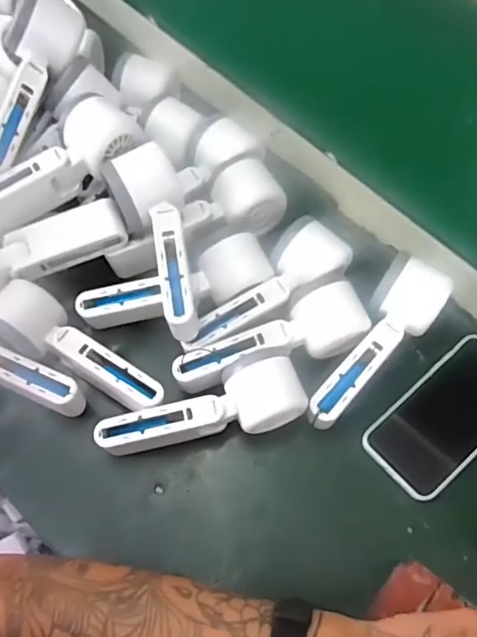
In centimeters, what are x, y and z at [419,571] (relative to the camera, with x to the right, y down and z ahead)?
(12.9, 18.1, 36.1)

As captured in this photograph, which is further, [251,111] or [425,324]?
[251,111]

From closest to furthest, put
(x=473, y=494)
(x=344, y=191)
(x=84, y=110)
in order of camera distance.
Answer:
(x=473, y=494), (x=84, y=110), (x=344, y=191)

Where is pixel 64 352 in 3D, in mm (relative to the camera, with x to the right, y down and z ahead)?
(-141, 29, 426)

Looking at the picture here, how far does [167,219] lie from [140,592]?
10.66 inches

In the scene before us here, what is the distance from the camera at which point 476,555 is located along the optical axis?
0.40 meters

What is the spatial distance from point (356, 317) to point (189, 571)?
0.24m

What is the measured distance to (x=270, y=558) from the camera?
399 millimetres

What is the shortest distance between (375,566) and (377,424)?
4.48 inches

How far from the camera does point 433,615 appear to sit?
300 millimetres

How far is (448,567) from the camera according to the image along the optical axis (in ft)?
1.30

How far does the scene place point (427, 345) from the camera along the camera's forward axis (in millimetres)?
470

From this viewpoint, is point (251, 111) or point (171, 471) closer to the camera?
point (171, 471)

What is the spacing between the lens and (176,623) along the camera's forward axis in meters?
0.29

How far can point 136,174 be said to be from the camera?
0.44 meters

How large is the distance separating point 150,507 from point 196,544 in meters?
0.05

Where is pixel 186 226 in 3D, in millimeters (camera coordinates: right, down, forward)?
(-46, -78, 478)

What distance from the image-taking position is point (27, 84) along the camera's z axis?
467 millimetres

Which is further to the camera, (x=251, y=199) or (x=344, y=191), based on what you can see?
(x=344, y=191)

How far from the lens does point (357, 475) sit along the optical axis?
424 mm

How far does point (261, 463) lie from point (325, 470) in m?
0.05

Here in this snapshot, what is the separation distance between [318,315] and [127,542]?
0.24 metres

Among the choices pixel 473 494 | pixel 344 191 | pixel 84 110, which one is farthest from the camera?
pixel 344 191
